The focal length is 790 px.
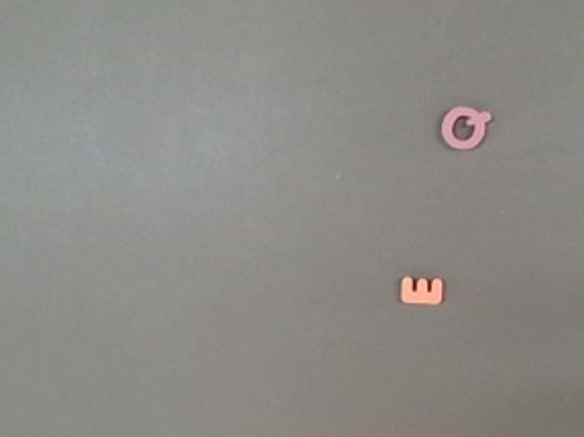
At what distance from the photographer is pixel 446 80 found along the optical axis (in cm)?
61.5

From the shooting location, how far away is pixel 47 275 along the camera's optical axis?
66.3 cm

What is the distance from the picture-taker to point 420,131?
0.618m

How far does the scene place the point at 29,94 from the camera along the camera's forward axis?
0.661 metres

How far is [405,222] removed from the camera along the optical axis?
0.622 meters

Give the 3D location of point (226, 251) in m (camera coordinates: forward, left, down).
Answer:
(0.642, 0.051, 0.027)

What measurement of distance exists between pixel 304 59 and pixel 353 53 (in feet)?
0.124

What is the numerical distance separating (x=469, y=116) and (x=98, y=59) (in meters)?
0.291

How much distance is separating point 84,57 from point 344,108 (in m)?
0.207

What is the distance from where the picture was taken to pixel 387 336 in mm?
625

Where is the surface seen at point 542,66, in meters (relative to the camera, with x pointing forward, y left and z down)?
(0.604, -0.191, -0.116)

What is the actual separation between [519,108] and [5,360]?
0.464 meters

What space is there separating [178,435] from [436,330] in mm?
232

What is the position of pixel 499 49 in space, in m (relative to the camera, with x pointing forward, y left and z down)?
(0.609, -0.159, -0.128)

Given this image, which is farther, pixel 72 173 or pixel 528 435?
pixel 72 173

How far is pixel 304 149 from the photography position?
2.073 feet

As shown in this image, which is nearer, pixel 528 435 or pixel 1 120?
pixel 528 435

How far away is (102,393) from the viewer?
660 mm

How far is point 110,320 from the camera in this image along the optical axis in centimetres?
65.7

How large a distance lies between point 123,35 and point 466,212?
30.0 cm
